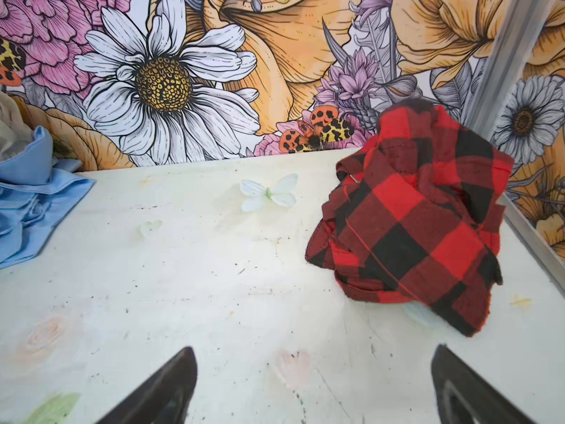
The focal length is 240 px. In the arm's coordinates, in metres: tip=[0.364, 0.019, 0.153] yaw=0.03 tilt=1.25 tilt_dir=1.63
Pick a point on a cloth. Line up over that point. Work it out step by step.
Cloth: pixel (405, 236)
Where the gripper would land: (327, 418)
Error right in the picture ≈ 0.080 m
Error up in the picture ≈ 0.111 m
Picture right, in the arm's axes = (cos(yaw), sin(yaw)) = (cos(0.03), sin(0.03)) = (1.000, 0.030)
Picture up, in the arm's axes = (-sin(yaw), cos(yaw)) = (-0.030, 1.000)
Move = error right × picture right + error up × picture up = 0.080 × (1.000, 0.030) + 0.111 × (-0.030, 1.000) = (0.077, 0.113) m
New position = tip + move = (0.364, 0.019) + (0.077, 0.113) = (0.441, 0.132) m
Distance to move = √(0.077² + 0.113²) = 0.137 m
Lined up before the move (within 0.02 m)? 0.137 ≥ 0.02, so no
